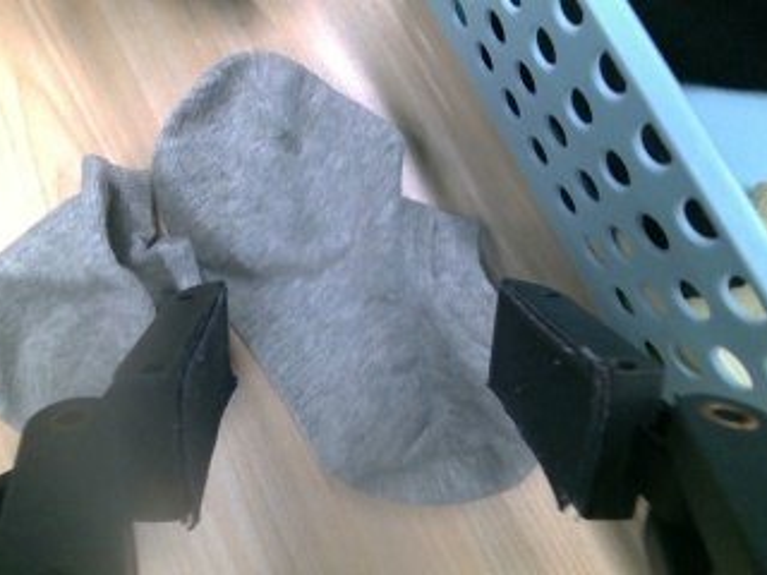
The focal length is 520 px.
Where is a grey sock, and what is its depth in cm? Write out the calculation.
Pixel: (363, 295)
Edge pixels: (219, 65), (493, 493)
Apparent span = √((493 - 219)² + (493 - 65)²) = 508 px
True span ≈ 14.5 cm
Depth = focal length × true span / apparent span = 520 × 14.5 / 508 = 14.8 cm
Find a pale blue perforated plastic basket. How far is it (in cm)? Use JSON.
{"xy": [643, 197], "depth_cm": 10.1}
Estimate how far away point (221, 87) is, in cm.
15.4
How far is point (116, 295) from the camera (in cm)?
13.8
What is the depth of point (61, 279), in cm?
14.0
